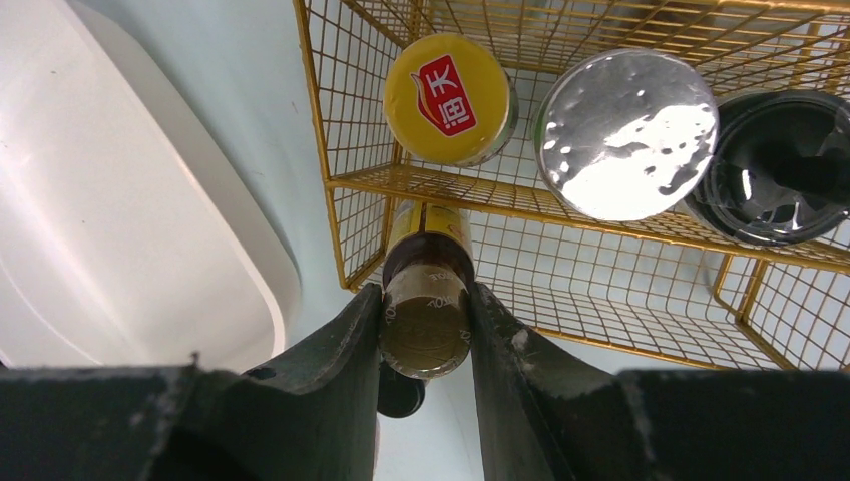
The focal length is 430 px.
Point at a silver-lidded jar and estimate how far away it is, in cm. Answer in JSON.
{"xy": [626, 115], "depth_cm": 13.8}
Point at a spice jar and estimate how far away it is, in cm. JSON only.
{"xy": [450, 97], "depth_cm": 10.9}
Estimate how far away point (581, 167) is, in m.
0.146
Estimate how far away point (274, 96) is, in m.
0.355
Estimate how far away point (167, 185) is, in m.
0.394
